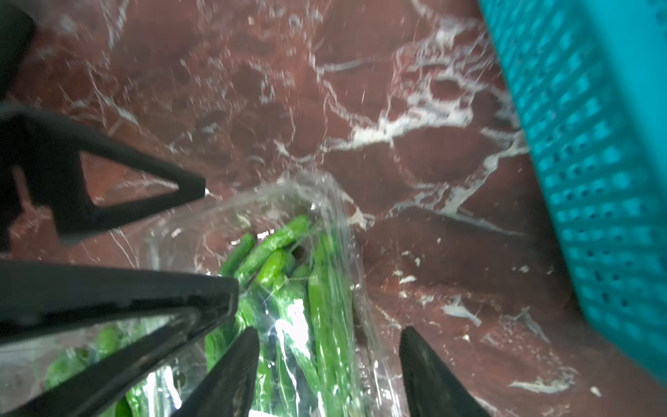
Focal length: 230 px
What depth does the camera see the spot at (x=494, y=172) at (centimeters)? It's about 17.4 cm away.
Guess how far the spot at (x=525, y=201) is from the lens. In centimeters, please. The spot at (x=525, y=201) sits about 16.7 cm away.
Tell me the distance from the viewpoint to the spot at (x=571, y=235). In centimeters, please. Looks like 13.9 cm.
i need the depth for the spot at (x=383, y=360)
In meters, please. It's about 0.169 m away.
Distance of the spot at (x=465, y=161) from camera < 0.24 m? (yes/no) Yes
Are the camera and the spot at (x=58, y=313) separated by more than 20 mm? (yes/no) Yes
